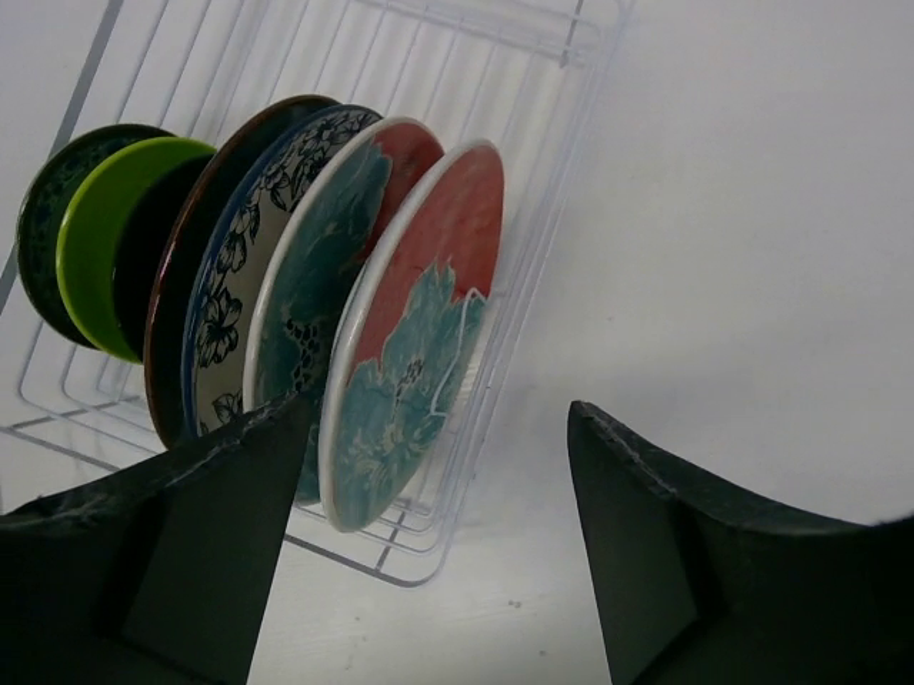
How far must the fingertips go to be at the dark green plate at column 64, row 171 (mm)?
296 mm

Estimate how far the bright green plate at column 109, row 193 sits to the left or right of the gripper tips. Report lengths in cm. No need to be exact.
Left by 19 cm

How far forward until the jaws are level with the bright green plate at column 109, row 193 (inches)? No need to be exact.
7 in

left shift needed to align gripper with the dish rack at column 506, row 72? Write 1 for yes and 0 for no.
0

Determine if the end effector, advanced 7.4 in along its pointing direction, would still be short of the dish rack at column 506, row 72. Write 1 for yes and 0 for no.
1

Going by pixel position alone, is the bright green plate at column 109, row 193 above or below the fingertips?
Above

